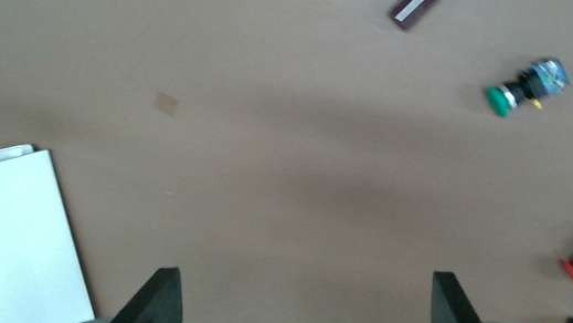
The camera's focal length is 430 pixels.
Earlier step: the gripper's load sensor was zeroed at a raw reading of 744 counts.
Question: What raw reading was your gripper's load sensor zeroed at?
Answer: 744 counts

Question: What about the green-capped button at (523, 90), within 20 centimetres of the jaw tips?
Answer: no

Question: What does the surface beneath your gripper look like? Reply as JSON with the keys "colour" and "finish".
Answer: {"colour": "beige-brown", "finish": "smooth and plain, with soft shadows"}

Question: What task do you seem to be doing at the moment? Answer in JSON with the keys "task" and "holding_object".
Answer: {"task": "unclear; the open gripper is above a surface with a few scattered objects, possibly before picking one up", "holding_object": false}

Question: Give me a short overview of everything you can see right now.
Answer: I'm looking down at a mostly empty beige-brown surface, with the dark tips of my gripper at the bottom edge. A flat white panel or box is at the left, and a small device with a green cap and a blue end is at the upper right. A dark object with a pale stripe is cut off at the top, and a bit of something red shows at the right edge.

